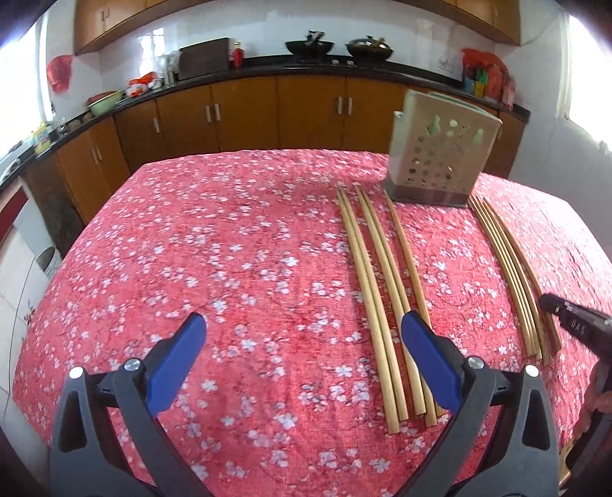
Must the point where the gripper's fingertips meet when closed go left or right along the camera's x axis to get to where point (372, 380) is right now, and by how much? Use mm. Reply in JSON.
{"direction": "right", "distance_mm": 46}

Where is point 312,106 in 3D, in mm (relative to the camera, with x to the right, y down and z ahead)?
(41, -811, 1150)

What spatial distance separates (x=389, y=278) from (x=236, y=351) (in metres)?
0.136

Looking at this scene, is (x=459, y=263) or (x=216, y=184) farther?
(x=216, y=184)

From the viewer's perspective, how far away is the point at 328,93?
1097 mm

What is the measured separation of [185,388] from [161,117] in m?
1.560

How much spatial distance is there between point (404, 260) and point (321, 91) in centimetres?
124.3

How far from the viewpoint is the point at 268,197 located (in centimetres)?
28.5

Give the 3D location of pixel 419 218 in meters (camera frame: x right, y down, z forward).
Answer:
(0.138, -0.037, 0.259)

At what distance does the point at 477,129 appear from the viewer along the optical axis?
0.195 m

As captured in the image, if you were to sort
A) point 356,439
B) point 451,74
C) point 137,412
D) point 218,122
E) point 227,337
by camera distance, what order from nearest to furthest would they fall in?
point 137,412, point 356,439, point 227,337, point 218,122, point 451,74

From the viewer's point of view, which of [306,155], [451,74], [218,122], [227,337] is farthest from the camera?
[451,74]

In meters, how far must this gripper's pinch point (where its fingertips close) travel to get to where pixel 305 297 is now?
0.054

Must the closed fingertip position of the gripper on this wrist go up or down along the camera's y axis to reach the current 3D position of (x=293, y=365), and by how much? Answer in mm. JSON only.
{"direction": "down", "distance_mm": 43}

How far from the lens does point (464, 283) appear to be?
190mm

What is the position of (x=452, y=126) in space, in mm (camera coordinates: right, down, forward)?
(166, -139, 199)

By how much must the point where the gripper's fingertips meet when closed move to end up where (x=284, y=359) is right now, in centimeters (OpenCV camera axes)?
(-1.4, 4.0, 1.8)

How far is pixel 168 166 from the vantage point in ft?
1.203

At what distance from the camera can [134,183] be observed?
0.335m

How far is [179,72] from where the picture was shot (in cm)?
123.6

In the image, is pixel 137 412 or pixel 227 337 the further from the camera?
pixel 227 337

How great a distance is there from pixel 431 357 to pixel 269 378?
0.346ft

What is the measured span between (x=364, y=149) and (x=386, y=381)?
1453 mm

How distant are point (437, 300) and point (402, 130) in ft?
0.620

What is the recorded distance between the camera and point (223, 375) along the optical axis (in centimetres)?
13.7

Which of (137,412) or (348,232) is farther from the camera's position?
(348,232)

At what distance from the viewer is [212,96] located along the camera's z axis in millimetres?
1056
